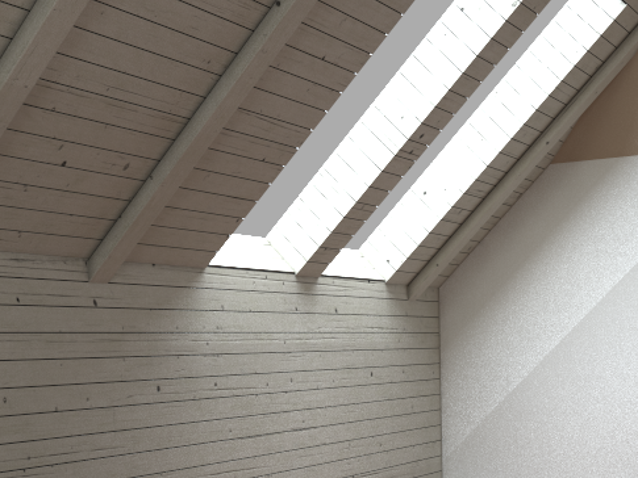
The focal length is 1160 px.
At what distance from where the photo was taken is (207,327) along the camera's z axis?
321 centimetres

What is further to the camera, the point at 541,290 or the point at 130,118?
the point at 541,290

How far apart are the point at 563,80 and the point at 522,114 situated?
0.17 metres

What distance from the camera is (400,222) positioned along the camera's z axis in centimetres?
418

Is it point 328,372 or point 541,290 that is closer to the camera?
point 328,372

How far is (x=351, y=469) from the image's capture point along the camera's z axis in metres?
3.89

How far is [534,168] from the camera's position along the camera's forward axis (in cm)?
436

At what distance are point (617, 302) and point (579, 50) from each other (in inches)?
37.3

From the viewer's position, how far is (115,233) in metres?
2.77

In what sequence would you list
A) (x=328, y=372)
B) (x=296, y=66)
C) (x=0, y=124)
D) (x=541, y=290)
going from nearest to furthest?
(x=0, y=124)
(x=296, y=66)
(x=328, y=372)
(x=541, y=290)

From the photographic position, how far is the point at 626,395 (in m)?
4.22

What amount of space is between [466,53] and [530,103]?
2.09ft

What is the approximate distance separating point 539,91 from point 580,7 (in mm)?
291

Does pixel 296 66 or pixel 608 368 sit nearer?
pixel 296 66

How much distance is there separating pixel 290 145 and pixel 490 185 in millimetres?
1326

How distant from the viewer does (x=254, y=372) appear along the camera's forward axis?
3406mm

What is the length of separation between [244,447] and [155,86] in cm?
124

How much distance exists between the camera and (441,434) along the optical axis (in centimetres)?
456

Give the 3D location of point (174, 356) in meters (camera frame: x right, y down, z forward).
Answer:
(-0.39, 0.31, 3.07)

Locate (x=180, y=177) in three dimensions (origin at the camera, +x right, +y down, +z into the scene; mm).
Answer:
(-323, -140, 2746)

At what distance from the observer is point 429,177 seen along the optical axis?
163 inches

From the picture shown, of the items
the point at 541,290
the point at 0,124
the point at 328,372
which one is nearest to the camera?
the point at 0,124

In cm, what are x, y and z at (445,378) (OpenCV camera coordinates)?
(50, 56, 458)
